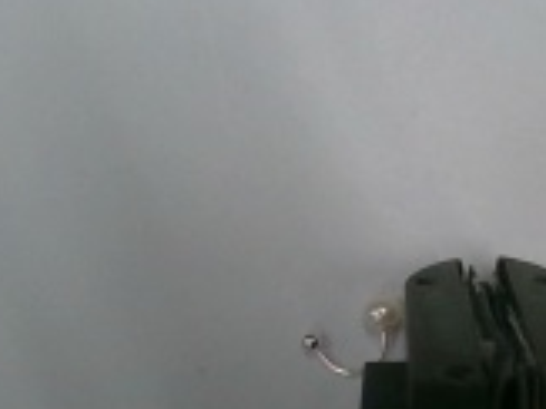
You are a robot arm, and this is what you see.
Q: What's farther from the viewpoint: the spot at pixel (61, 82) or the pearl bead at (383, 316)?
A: the spot at pixel (61, 82)
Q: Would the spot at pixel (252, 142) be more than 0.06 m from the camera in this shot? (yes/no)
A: yes
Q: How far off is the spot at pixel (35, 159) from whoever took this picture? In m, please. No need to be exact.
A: around 0.13 m
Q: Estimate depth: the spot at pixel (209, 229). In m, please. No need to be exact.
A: around 0.12 m
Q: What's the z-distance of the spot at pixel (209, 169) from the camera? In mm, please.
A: around 124 mm
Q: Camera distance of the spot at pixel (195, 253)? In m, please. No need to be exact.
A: around 0.12 m
